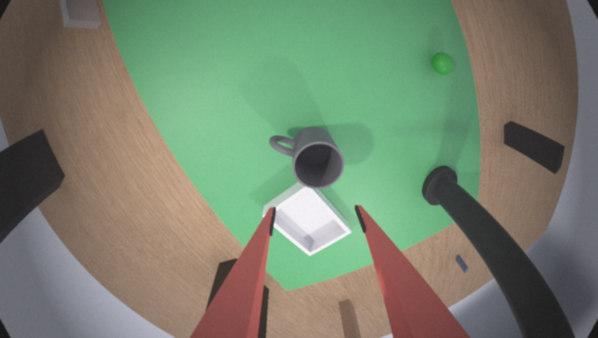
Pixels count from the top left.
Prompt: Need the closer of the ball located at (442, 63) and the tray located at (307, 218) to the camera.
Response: The ball

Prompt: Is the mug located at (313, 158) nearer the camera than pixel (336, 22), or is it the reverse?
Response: Pixel (336, 22)

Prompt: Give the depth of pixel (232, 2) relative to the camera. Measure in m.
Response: About 0.23 metres

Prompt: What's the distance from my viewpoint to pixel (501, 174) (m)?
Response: About 1.38 metres

